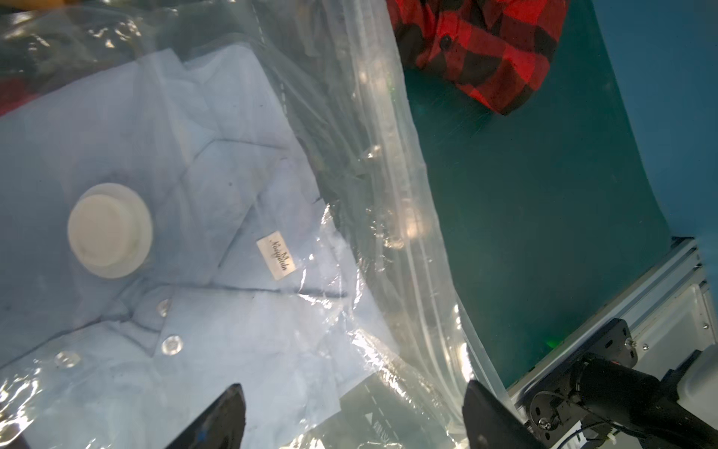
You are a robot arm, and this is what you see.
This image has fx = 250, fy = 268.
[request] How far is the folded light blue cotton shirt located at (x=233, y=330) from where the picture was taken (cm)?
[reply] 18.3 cm
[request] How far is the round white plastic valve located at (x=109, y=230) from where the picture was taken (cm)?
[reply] 15.0 cm
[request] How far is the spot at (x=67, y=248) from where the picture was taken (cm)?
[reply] 15.6 cm
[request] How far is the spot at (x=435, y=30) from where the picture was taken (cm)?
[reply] 24.3 cm
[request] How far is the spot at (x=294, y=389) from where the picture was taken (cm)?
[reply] 20.1 cm
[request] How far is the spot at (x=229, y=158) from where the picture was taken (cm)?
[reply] 17.5 cm
